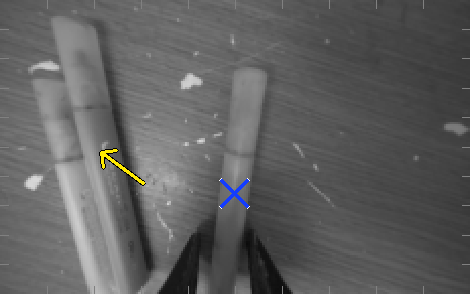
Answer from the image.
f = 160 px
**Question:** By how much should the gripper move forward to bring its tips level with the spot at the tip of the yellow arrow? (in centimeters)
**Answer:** About 0.9 centimeters

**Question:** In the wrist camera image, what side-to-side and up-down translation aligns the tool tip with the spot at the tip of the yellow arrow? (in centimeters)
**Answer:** Left: 5.8 centimeters, up: 5.0 centimeters

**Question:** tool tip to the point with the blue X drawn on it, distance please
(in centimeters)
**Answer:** About 3.4 centimeters

